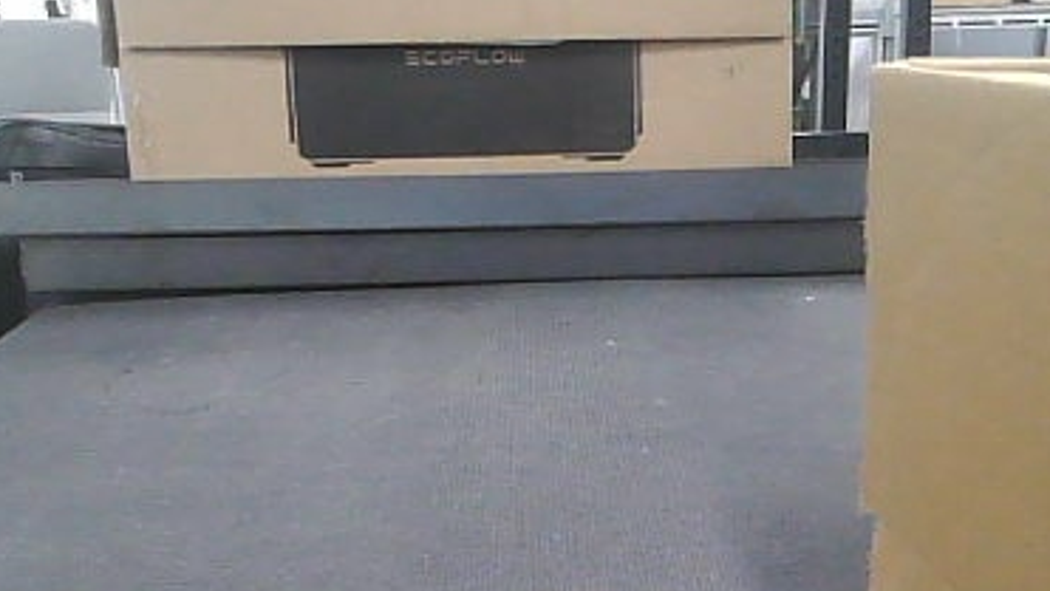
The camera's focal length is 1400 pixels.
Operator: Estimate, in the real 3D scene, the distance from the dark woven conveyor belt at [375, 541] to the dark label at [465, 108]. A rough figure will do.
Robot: 54 centimeters
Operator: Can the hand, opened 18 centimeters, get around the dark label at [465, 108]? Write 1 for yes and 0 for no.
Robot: 1
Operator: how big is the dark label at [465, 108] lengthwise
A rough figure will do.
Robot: 26 centimeters
